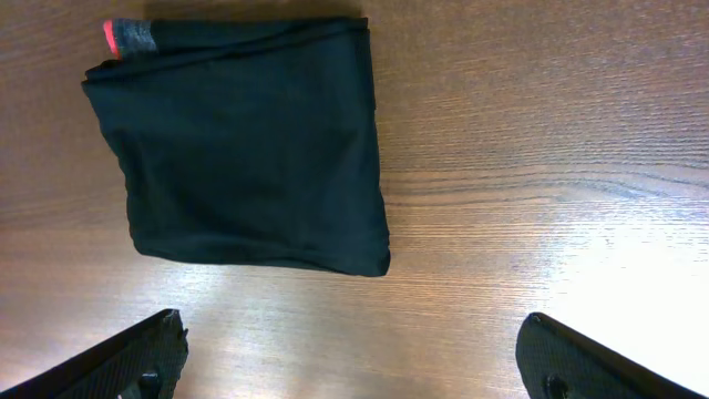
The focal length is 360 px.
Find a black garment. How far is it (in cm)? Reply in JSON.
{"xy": [233, 103], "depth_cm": 29.7}
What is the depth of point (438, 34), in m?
0.248
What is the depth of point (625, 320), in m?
0.271
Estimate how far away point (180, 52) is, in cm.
29.3
